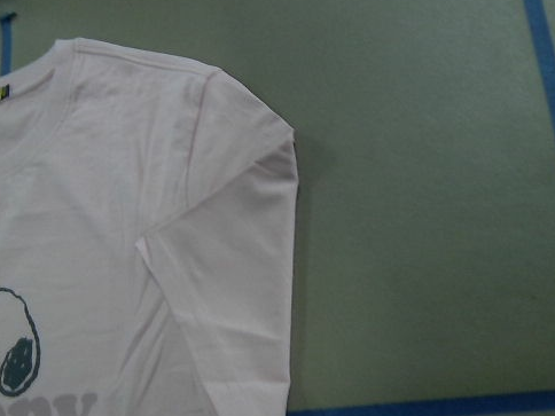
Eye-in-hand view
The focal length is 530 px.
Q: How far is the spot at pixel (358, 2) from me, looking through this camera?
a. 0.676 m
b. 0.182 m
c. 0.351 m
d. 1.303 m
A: c
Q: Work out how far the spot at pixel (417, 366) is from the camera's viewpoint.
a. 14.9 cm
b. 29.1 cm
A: b
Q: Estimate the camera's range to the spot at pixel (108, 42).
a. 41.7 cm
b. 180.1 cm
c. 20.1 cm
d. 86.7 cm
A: a
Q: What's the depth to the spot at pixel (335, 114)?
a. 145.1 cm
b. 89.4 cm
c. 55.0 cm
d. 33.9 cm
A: d
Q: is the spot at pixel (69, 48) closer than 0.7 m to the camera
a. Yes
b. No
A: a
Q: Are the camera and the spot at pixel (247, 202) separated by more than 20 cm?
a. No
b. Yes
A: b
